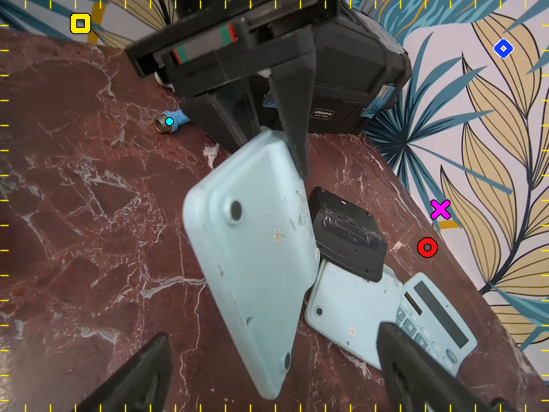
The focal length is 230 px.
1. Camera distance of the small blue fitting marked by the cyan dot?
The depth is 33.0 cm.
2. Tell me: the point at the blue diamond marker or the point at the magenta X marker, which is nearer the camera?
The point at the blue diamond marker sits closer.
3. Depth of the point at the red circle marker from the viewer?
Roughly 48.7 cm.
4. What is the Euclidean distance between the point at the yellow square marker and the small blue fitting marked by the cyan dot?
Roughly 26.0 cm.
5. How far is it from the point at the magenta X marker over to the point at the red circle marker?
12.2 cm
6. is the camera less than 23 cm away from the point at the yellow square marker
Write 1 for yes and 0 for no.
0
